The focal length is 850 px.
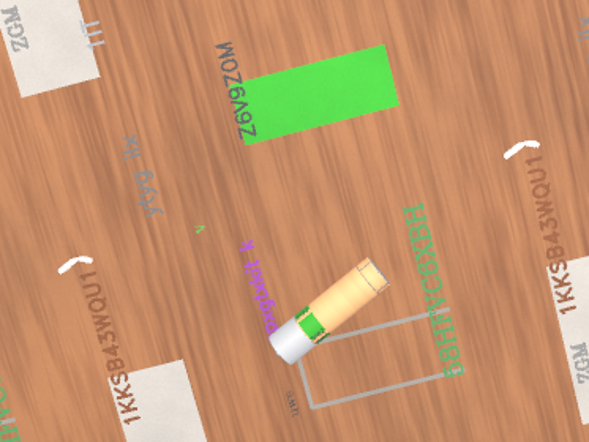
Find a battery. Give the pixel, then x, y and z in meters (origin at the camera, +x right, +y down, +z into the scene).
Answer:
(329, 311), at (0.013, 0.035, 0.324)

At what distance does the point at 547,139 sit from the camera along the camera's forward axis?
1.073 feet

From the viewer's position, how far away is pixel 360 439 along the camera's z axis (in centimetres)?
34.0

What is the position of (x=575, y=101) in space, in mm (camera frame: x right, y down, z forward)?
(108, -46, 325)

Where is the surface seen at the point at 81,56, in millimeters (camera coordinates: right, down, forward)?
(-81, -62, 340)

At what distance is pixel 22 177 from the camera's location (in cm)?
34.4

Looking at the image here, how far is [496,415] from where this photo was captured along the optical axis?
1.100ft

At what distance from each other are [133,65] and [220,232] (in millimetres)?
71

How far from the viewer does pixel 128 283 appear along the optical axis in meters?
0.344

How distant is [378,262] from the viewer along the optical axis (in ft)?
1.100

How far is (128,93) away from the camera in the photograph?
13.35 inches

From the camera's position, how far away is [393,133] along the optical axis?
1.088 ft
